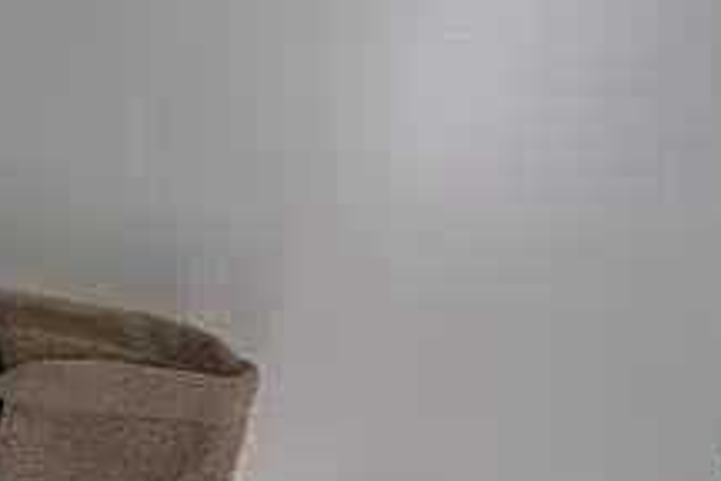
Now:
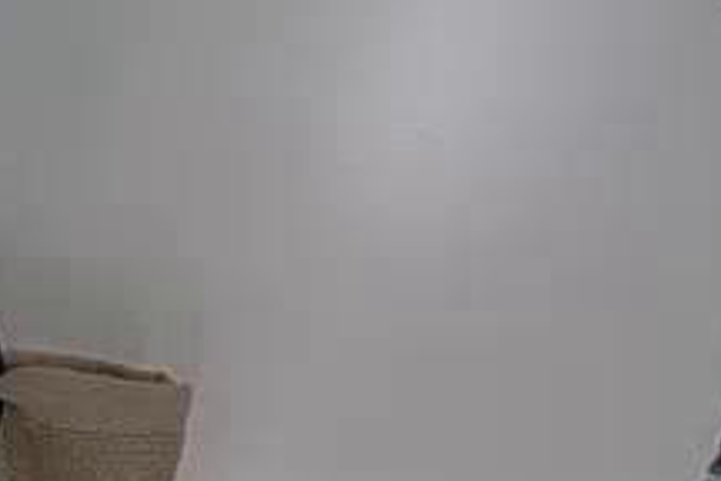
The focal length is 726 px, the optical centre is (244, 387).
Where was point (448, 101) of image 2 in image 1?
[509, 117]
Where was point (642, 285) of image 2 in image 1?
[685, 303]
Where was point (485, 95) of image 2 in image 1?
[547, 110]
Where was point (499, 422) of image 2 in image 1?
[530, 435]
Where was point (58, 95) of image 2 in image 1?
[118, 108]
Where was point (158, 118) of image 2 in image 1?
[217, 133]
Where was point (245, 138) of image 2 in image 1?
[302, 153]
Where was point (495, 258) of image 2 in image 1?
[542, 275]
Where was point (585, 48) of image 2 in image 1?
[653, 63]
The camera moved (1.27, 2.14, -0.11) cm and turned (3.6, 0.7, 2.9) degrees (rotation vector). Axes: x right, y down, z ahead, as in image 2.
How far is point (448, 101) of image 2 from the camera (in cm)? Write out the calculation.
Match in image 1: (509, 117)
Lens distortion: small
With the camera's turn undone = (509, 117) rotated by (-3.6, -0.7, -2.9) degrees = (481, 156)
Disparity in y = 156 - 101 = 55 px
Pixels from centre = 156 - 387 = -231 px
Depth = (focal length × move down - pixels from centre × move ahead) / disparity = (726 × 2.14 - (-231) × (-0.11)) / 55 = (1553.64 - 25.41) / 55 = 1528.23 / 55 = 27.8 cm
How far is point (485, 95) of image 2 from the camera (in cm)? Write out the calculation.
Match in image 1: (547, 110)
Lens distortion: small
With the camera's turn undone = (547, 110) rotated by (-3.6, -0.7, -2.9) degrees = (517, 148)
Disparity in y = 148 - 95 = 53 px
Pixels from centre = 148 - 387 = -239 px
Depth = (focal length × move down - pixels from centre × move ahead) / disparity = (726 × 2.14 - (-239) × (-0.11)) / 53 = (1553.64 - 26.29) / 53 = 1527.35 / 53 = 28.8 cm
